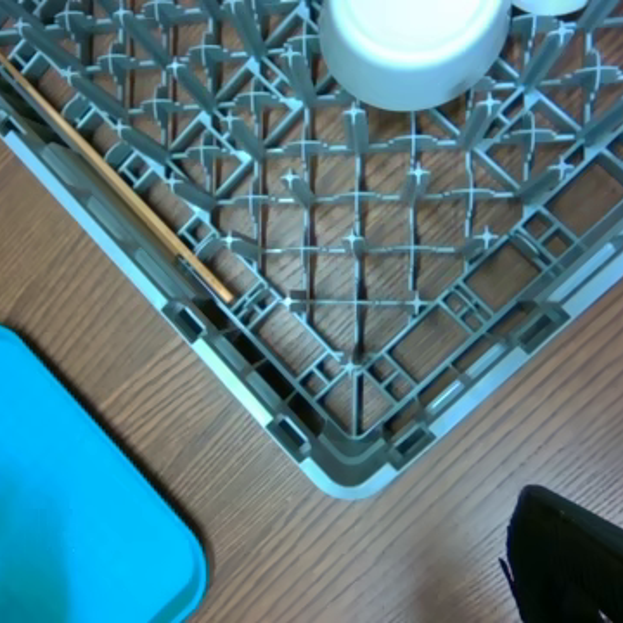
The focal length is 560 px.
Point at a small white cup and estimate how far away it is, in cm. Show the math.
Location: (407, 49)
Endpoints: (324, 55), (497, 55)
Apparent span = 497 - 324 = 173 px
True span ≈ 10.2 cm
Distance from the camera = focal length × true span / apparent span = 560 × 10.2 / 173 = 33.0 cm
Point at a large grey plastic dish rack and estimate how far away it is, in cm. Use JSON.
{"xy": [353, 405], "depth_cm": 40.0}
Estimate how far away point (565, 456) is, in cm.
38.4
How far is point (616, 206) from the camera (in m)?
0.367
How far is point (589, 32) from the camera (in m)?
0.362
